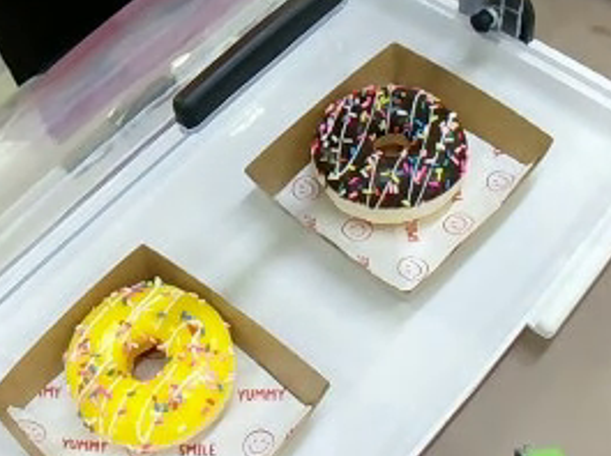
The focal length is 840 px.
What's the yellow donut at pixel 155,316's width? A rough figure will do. -> 9 cm
In this image, is the sprinkled donut at pixel 386,143 narrower than 21 cm? -> yep
How far back from the lens is the yellow donut at pixel 155,316? A rough figure will do. -> 45 cm
